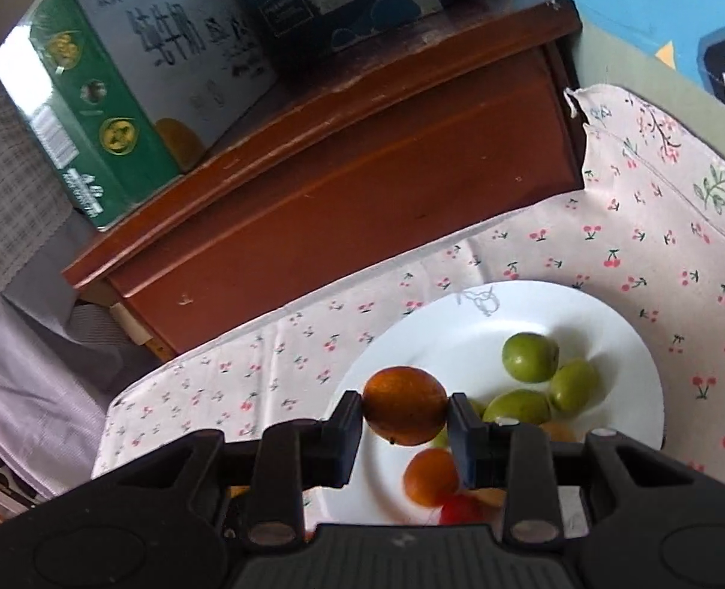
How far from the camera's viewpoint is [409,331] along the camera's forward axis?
12.21 inches

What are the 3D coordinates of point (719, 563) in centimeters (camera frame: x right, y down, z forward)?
(4.7, 3.7, 3.7)

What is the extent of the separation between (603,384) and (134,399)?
1.553 feet

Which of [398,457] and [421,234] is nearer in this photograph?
[398,457]

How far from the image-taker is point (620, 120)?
0.244 m

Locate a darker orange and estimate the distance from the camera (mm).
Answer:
(405, 397), 138 mm

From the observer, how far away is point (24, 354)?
1.593 feet

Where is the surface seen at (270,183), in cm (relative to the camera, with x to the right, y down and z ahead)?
(-7.2, -8.5, 33.3)

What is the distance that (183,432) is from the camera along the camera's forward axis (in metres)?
0.376

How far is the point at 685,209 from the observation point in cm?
20.8

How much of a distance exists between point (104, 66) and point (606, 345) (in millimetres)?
382

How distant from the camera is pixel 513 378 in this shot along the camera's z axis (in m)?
0.250

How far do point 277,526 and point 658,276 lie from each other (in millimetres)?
281

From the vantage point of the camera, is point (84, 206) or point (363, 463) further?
point (84, 206)

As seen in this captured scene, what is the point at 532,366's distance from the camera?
8.85 inches

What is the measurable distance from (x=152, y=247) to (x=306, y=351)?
165 millimetres

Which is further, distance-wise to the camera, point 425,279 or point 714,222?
point 425,279

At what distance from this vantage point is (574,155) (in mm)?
328
